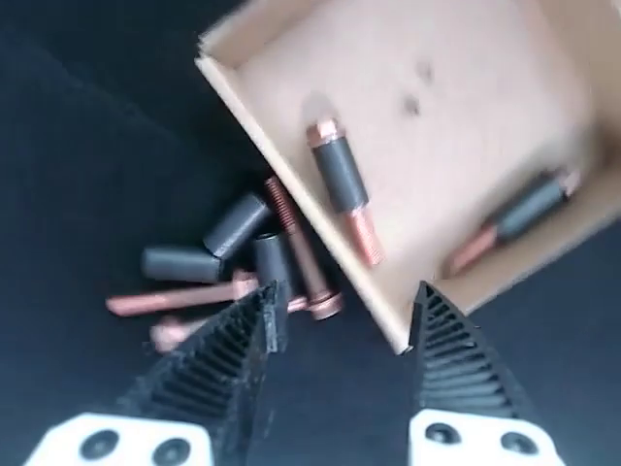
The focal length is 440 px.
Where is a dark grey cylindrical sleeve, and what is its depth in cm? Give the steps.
Location: (335, 159)
Edges: (328, 142), (353, 209)
Apparent size = √((353 - 328)² + (209 - 142)²) = 72 px
True size ≈ 3.5 cm
Depth = focal length × true size / apparent size = 440 × 3.5 / 72 = 21.4 cm
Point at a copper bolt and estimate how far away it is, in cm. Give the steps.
Location: (324, 301)
Edges: (287, 195), (329, 316)
Apparent size = √((329 - 287)² + (316 - 195)²) = 128 px
True size ≈ 6.9 cm
Depth = focal length × true size / apparent size = 440 × 6.9 / 128 = 23.7 cm
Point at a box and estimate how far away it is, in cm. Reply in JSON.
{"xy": [511, 83], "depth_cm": 22.6}
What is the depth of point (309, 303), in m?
0.237
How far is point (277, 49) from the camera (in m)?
0.219
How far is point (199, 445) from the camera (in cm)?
7.4
